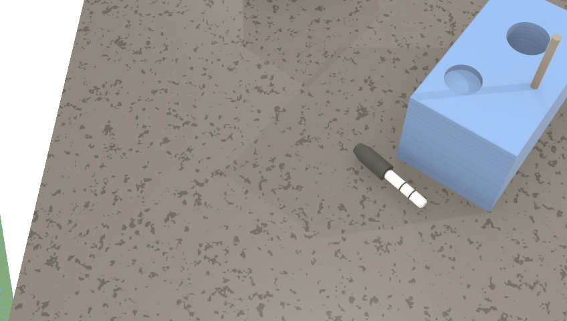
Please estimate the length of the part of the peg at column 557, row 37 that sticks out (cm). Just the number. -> 4.1
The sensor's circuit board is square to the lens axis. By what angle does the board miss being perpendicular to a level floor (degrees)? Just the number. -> 58
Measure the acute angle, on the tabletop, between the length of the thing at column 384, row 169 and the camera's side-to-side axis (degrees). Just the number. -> 47
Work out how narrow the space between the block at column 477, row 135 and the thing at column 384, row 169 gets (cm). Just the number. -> 1.0
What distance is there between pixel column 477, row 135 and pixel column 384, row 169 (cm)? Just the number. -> 6.8
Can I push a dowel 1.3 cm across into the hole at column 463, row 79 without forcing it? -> Yes
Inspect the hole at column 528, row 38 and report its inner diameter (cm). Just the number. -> 2.5
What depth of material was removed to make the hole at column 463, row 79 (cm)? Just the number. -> 0.4
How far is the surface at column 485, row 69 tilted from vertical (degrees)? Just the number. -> 90
